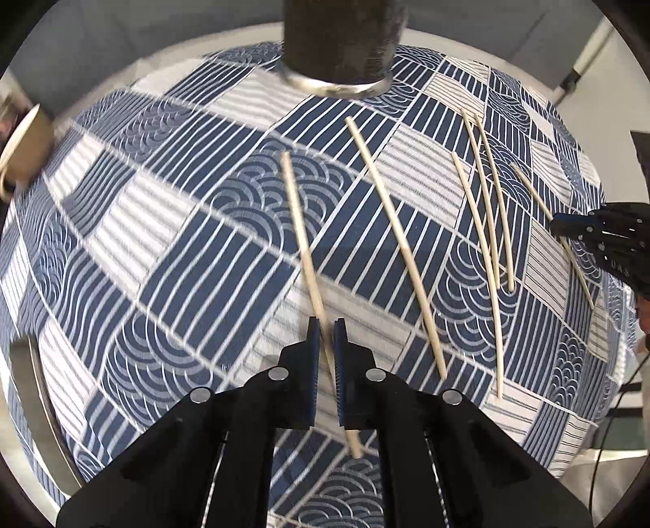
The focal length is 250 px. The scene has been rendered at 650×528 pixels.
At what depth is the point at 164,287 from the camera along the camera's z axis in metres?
0.124

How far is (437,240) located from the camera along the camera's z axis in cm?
15.0

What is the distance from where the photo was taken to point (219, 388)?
0.371 feet

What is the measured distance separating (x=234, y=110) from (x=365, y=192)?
128 mm

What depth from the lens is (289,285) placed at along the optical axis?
5.22 inches

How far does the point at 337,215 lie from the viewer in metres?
0.147

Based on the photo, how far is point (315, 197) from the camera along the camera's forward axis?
149 mm

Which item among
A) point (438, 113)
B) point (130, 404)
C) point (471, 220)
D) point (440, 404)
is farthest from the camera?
point (438, 113)

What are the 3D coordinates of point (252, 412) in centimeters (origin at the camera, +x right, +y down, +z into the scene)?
(-2.0, 4.1, 5.9)

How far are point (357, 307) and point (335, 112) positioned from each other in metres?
0.151

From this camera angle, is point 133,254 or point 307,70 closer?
point 133,254

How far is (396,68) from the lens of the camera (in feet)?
0.689

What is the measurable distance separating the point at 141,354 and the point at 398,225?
17.4cm

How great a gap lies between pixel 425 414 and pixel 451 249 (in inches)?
4.49

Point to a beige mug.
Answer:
(22, 150)

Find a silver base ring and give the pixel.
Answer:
(337,89)

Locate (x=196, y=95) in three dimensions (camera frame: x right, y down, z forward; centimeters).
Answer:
(-11.9, -15.7, 17.1)

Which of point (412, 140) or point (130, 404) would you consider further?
point (412, 140)

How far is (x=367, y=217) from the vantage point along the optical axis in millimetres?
149
